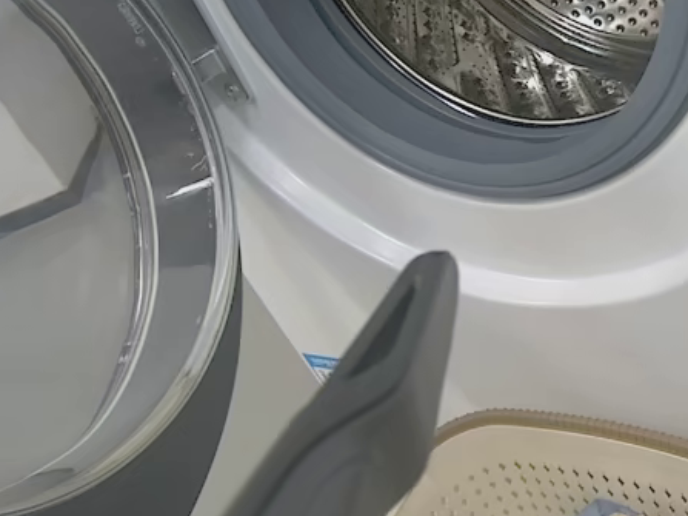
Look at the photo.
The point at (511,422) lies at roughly fifty-five centimetres from the camera.
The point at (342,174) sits fifty-four centimetres from the camera.
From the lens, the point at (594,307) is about forty-seven centimetres away.
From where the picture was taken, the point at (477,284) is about fifty-two centimetres away.
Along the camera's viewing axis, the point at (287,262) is sixty-three centimetres out.
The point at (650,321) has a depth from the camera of forty-five centimetres.
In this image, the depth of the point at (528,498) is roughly fifty-eight centimetres.
